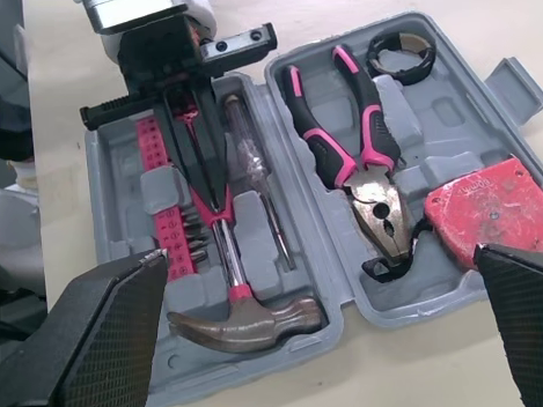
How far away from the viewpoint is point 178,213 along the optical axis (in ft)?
0.861

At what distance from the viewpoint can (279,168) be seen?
263mm

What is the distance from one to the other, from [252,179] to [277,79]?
8.2 centimetres

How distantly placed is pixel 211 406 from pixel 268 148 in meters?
0.145

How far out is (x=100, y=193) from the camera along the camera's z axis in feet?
0.909

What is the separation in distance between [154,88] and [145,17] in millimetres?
64

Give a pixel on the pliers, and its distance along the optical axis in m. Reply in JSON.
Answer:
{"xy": [379, 204], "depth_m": 0.244}

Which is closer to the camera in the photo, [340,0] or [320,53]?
[320,53]

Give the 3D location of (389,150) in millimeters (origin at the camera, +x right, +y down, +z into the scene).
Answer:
(67, -30, 259)

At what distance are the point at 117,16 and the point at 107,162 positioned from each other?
13.2 cm

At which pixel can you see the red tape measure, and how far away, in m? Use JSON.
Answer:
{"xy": [484, 215], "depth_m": 0.227}

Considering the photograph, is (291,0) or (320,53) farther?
(291,0)

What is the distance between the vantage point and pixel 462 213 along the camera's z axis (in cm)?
23.0

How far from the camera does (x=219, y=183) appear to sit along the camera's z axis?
25.5 cm

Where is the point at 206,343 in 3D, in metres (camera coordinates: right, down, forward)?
(-0.031, 0.068, 0.219)

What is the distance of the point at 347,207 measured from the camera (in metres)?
0.247

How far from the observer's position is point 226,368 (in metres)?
0.211

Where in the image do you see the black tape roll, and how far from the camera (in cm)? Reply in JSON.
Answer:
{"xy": [402, 56], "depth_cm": 30.6}

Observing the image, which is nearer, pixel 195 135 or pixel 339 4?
pixel 195 135

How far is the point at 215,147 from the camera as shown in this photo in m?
0.253
